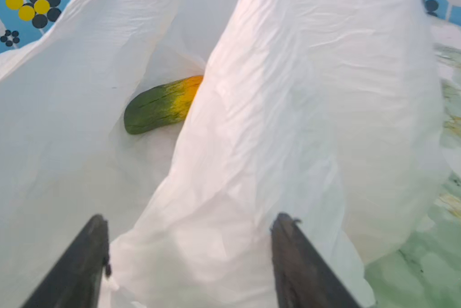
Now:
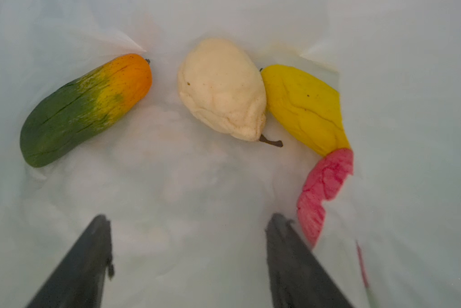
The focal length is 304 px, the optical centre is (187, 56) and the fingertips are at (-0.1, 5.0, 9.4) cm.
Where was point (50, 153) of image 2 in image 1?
[139, 127]
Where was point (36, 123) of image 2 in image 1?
[135, 106]
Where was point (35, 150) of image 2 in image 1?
[131, 122]
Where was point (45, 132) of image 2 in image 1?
[139, 113]
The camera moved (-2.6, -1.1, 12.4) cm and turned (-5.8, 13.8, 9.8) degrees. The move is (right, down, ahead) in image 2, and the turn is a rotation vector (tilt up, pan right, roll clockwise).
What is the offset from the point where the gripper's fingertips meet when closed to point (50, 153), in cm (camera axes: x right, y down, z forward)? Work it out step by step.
Same point in image 1: (139, 127)
Lens distortion: small
With the camera's turn undone = (139, 127) rotated by (5.8, -13.8, -9.8) degrees = (73, 113)
Disparity in y = 113 − 153 = -40 px
Pixels from centre = 113 − 56 = 57 px
Depth = (focal length × move down − pixels from centre × move ahead) / disparity = (304 × (-1.1) − 57 × 12.4) / (-40) = (-334.4 − 706.8) / (-40) = -1041.2 / (-40) = 26.0 cm
Right of the camera ≈ -11.8 cm
Down from the camera ≈ 7.9 cm
From the fingertips = (right, down, depth) − fingertips = (-11.8, 7.9, 26.0) − (-0.1, 5.0, 9.4) = (-11.7, 2.9, 16.6) cm
Between the fingers? no
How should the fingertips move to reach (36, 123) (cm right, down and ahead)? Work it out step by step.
Same point in image 1: (135, 106)
Lens distortion: small
With the camera's turn undone = (135, 106) rotated by (5.8, -13.8, -9.8) degrees = (64, 92)
Disparity in y = 92 − 123 = -31 px
Pixels from centre = 92 − 56 = 36 px
Depth = (focal length × move down − pixels from centre × move ahead) / disparity = (304 × (-1.1) − 36 × 12.4) / (-31) = (-334.4 − 446.4) / (-31) = -780.8 / (-31) = 25.2 cm
Right of the camera ≈ -12.6 cm
Down from the camera ≈ 5.3 cm
From the fingertips = (right, down, depth) − fingertips = (-12.6, 5.3, 25.2) − (-0.1, 5.0, 9.4) = (-12.5, 0.3, 15.8) cm
Between the fingers? no
